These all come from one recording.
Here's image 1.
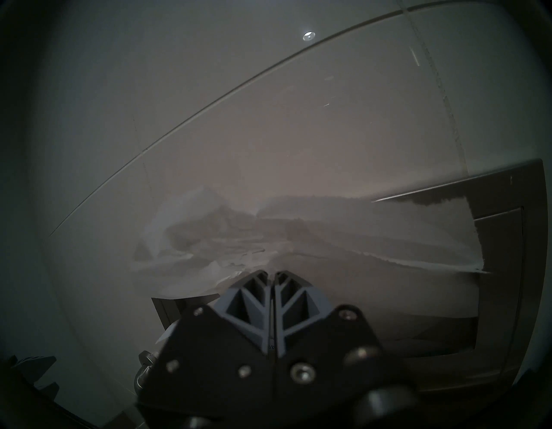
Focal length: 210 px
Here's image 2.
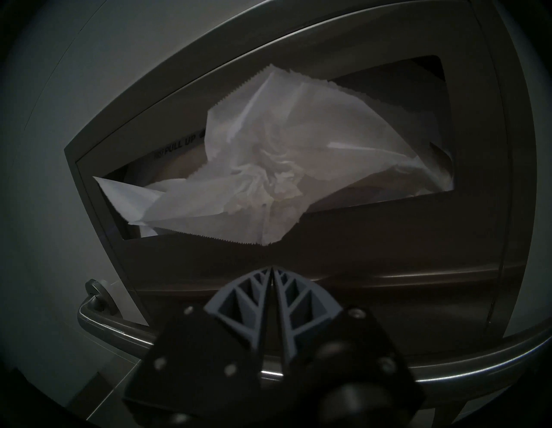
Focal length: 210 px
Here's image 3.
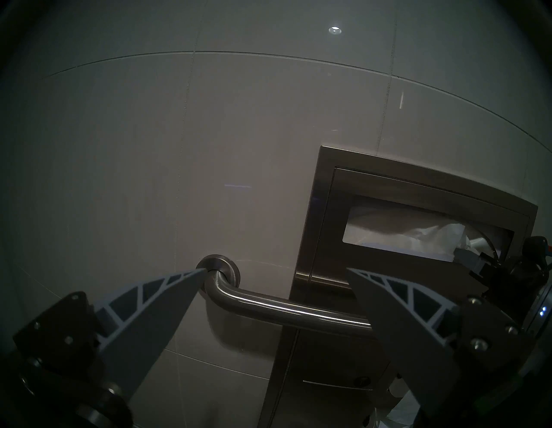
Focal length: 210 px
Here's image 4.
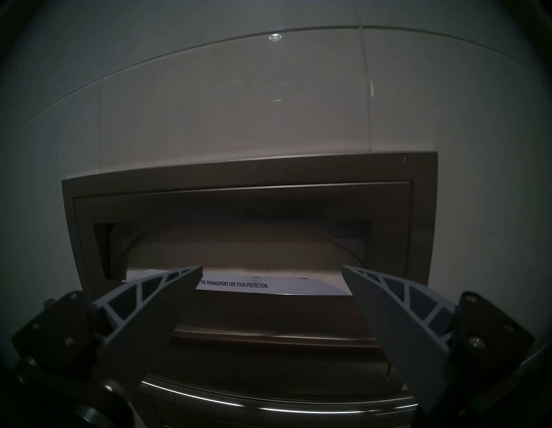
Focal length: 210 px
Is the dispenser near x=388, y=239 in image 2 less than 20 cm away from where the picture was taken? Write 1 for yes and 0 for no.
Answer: 1
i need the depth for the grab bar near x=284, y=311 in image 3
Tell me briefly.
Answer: Approximately 29.6 cm.
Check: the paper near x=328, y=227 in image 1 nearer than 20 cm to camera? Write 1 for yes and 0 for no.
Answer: 1
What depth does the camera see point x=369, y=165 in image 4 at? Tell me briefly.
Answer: About 19.1 cm from the camera.
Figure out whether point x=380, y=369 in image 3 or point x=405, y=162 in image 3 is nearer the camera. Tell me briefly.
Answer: That would be point x=405, y=162 in image 3.
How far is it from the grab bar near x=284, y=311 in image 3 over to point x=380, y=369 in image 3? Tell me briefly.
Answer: Close to 27.0 cm.
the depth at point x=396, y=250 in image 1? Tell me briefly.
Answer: Around 13.5 cm.
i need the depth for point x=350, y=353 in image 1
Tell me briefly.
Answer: 5.6 cm.
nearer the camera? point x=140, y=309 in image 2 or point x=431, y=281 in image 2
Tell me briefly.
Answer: Going with point x=431, y=281 in image 2.
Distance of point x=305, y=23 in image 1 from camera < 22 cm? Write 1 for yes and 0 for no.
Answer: 1
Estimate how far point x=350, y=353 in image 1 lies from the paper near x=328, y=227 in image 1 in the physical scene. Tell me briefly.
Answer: I'd say 10.3 cm.
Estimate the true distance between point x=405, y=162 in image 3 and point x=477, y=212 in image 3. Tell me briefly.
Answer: 15.1 cm or so.
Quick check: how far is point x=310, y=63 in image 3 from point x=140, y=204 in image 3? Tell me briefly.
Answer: Close to 36.4 cm.
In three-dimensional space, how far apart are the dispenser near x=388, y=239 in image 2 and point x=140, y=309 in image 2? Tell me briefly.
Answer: About 33.8 cm.
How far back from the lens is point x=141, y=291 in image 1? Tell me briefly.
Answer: It's roughly 31.1 cm from the lens.
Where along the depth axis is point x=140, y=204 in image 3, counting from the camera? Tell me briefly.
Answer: Close to 35.7 cm.
